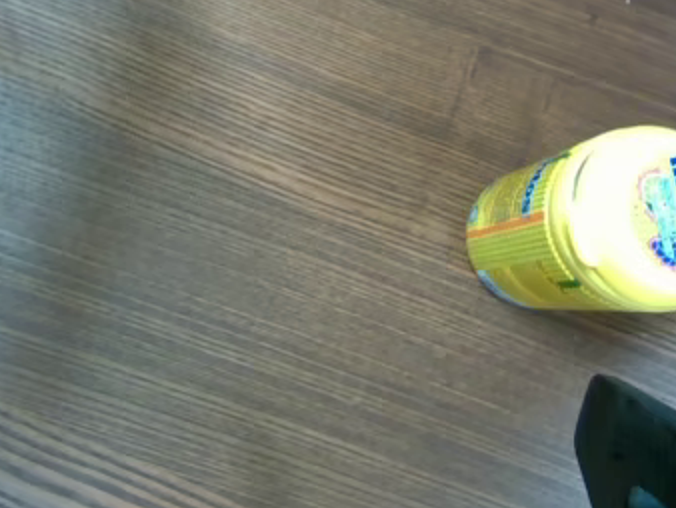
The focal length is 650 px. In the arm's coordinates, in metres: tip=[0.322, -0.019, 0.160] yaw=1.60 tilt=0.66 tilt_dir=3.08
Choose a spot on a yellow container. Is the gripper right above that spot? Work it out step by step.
Yellow container: at (611, 229)
Spot straight below the gripper: (222, 352)
Error right in the image ~ 0.108 m
Error up in the image ~ 0.040 m
Image right, in the arm's axes = (cos(yaw), sin(yaw)) = (cos(1.60), sin(1.60)) = (-0.029, 1.000)
Image up, in the arm's axes = (-sin(yaw), cos(yaw)) = (-1.000, -0.029)
Move = error right * image right + error up * image up = 0.108 * (-0.029, 1.000) + 0.040 * (-1.000, -0.029) = (-0.043, 0.107) m
Goal = tip + move = (0.322, -0.019) + (-0.043, 0.107) = (0.279, 0.088) m
Length of the move = sqrt((-0.043)**2 + 0.107**2) = 0.115 m
Lined up (within 0.02 m)? 0.115 >= 0.02, so no
